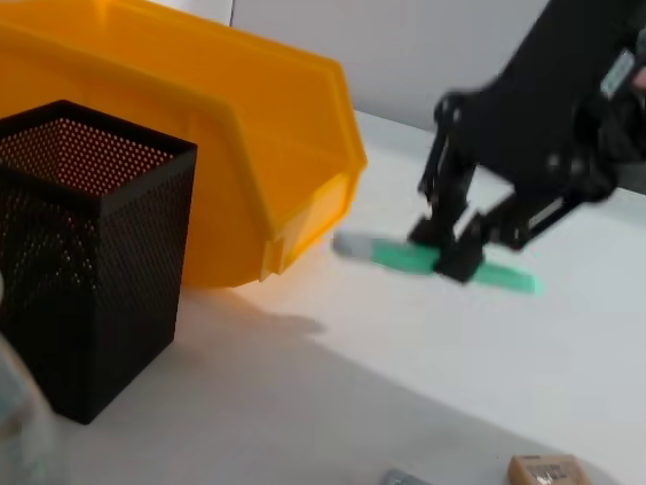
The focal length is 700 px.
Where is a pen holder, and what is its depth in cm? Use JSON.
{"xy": [80, 211], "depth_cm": 25.6}
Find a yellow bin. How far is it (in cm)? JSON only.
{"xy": [264, 106], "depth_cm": 48.0}
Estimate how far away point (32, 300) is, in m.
0.281
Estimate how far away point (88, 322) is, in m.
0.277
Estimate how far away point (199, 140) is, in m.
0.355
